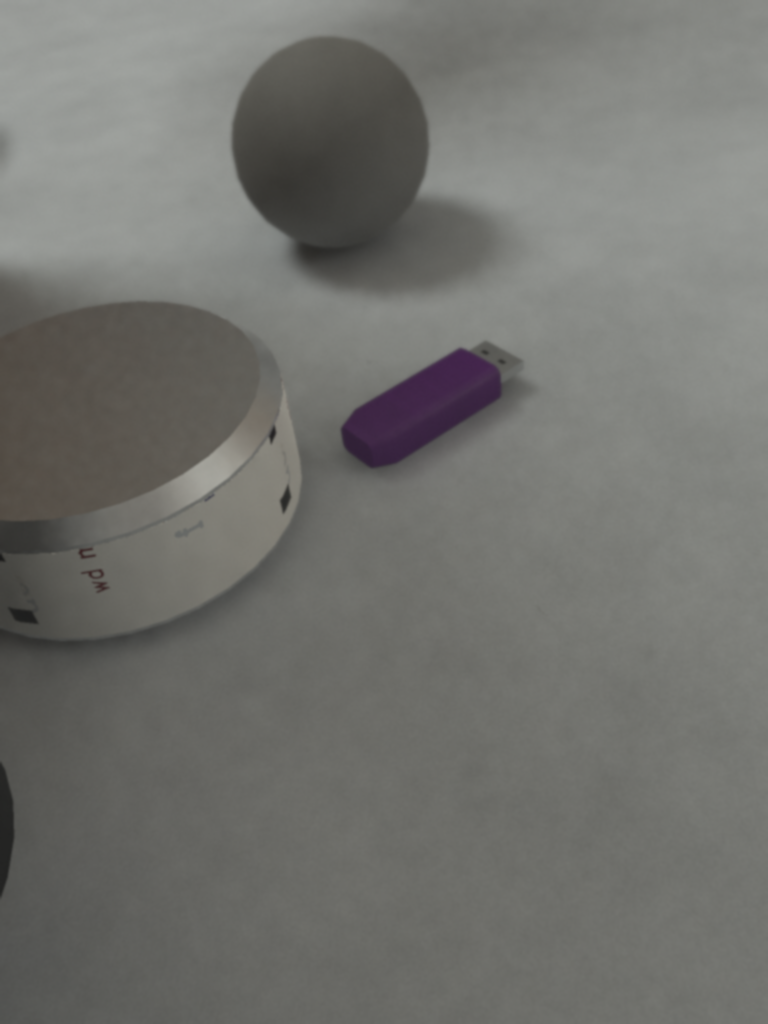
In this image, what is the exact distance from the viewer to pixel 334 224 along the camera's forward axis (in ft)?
0.971

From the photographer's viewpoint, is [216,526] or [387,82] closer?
[216,526]

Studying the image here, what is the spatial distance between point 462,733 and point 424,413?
0.085m

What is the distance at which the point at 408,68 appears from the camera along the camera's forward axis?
1.416 feet

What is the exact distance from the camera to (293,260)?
320 mm

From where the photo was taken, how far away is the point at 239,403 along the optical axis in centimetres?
20.8

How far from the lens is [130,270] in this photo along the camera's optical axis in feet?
1.072

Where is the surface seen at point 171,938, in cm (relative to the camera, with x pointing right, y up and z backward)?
(-3.5, -7.0, -16.2)

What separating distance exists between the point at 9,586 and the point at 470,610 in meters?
0.093

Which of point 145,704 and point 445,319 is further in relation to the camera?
point 445,319

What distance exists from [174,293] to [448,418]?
116 mm

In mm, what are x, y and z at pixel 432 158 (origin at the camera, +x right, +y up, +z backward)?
(18, 130, -364)

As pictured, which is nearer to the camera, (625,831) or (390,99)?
(625,831)

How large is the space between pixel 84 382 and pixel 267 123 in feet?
0.355

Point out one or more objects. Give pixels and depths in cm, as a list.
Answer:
- plug (428, 404): 24.1 cm
- can (136, 467): 19.6 cm

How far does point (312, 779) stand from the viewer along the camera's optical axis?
0.595 feet

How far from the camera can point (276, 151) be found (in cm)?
28.3

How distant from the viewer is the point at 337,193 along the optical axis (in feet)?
0.940
